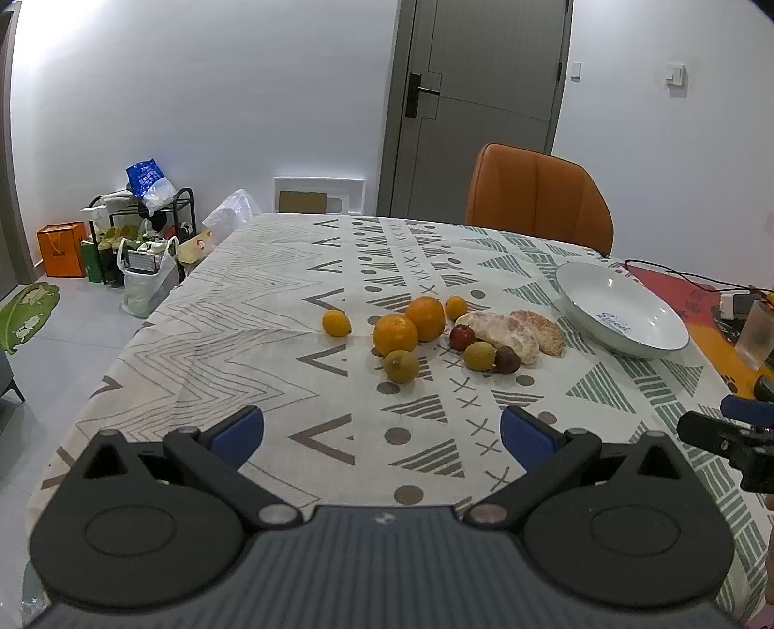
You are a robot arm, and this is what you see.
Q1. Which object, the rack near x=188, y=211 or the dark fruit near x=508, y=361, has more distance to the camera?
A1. The rack.

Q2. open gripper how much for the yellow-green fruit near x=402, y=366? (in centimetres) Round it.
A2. 3 centimetres.

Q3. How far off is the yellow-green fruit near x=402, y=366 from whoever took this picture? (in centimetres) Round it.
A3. 28 centimetres.

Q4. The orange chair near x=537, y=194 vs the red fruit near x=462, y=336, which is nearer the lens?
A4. The red fruit.

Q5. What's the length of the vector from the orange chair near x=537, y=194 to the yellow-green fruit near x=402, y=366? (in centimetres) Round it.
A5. 83 centimetres.

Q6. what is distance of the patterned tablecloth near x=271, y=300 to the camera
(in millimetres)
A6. 360 millimetres.

